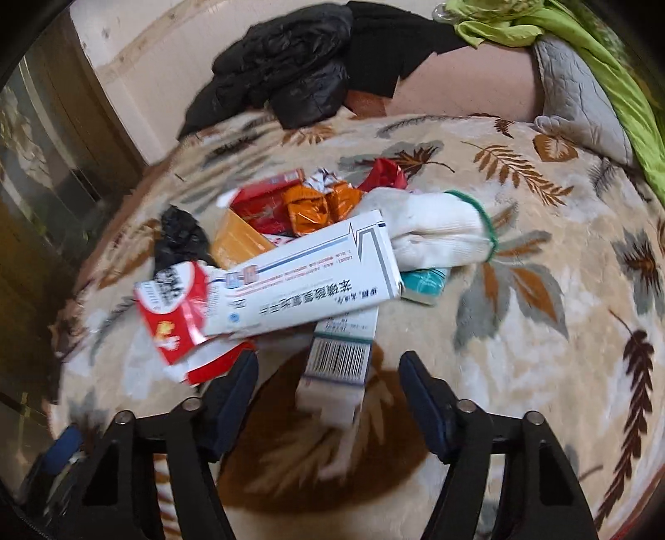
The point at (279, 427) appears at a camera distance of 5.7 inches.
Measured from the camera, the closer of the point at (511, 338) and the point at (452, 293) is the point at (511, 338).
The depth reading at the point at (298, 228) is 7.1 inches.
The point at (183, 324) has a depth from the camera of 6.3 inches.
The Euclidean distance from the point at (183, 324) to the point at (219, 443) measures 4.8 inches.
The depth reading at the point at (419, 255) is 6.2 inches.
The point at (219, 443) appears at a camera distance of 2.5 inches.
